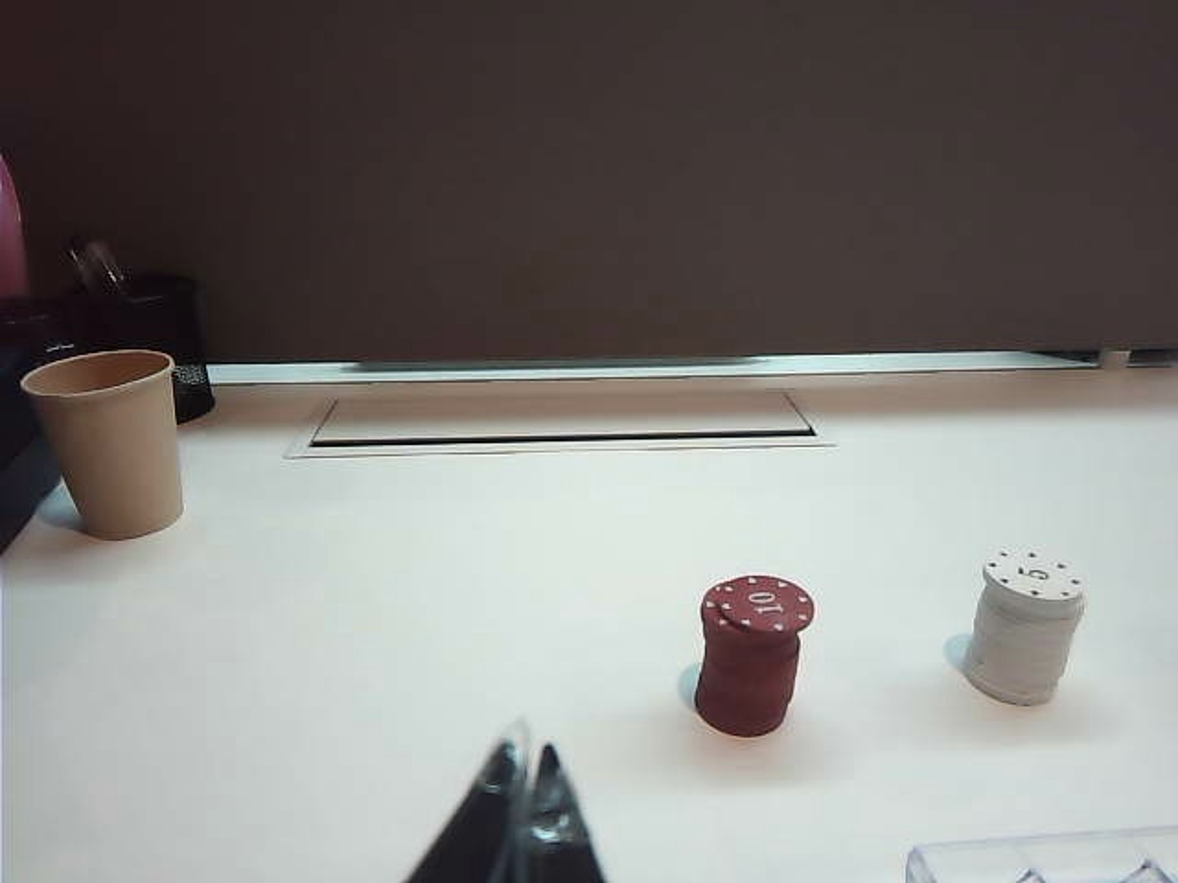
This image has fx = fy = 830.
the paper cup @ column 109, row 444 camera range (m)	0.460
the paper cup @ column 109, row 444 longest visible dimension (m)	0.113
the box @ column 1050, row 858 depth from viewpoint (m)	0.290
